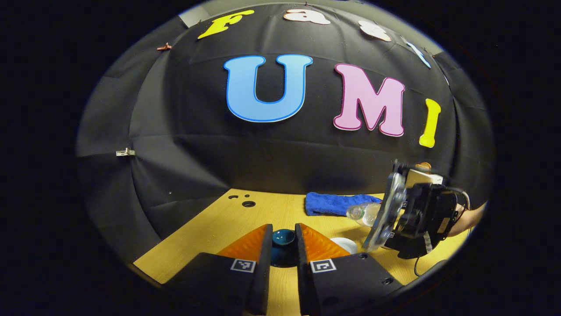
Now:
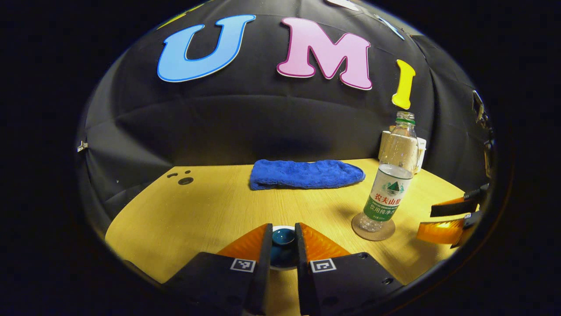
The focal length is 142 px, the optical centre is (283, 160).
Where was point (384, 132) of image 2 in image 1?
[410, 170]
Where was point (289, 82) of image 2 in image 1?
[341, 133]
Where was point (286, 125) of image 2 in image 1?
[336, 167]
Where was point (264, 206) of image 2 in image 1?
[318, 228]
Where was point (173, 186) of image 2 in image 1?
[238, 207]
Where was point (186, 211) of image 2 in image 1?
hidden
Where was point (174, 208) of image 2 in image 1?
[244, 225]
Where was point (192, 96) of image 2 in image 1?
[262, 136]
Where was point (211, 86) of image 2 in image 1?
[279, 130]
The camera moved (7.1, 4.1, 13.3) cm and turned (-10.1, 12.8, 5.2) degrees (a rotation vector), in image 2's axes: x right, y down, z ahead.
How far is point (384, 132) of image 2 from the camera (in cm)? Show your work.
In image 1: (410, 170)
Lens distortion: too large to triangulate
Depth by eye ≈ 48.1 cm
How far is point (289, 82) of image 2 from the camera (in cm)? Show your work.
In image 1: (341, 133)
Lens distortion: too large to triangulate
Depth by eye ≈ 34.2 cm
